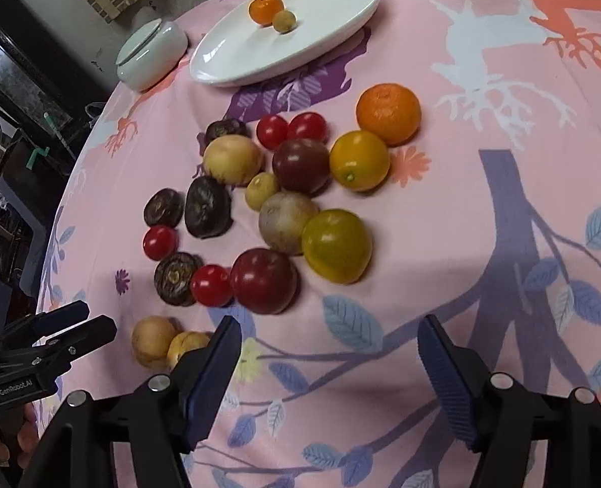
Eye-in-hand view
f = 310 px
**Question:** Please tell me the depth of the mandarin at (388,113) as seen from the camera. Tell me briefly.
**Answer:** It's roughly 0.180 m from the lens.

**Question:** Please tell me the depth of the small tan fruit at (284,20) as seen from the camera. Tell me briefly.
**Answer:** It's roughly 0.298 m from the lens.

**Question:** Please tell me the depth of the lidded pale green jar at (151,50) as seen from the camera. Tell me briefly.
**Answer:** It's roughly 0.386 m from the lens.

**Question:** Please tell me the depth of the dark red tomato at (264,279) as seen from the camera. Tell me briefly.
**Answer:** It's roughly 0.175 m from the lens.

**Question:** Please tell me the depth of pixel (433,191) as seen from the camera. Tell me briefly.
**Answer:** It's roughly 0.178 m from the lens.

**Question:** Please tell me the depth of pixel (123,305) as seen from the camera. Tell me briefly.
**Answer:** It's roughly 0.272 m from the lens.

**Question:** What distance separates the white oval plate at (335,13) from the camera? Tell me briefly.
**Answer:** About 0.291 m.

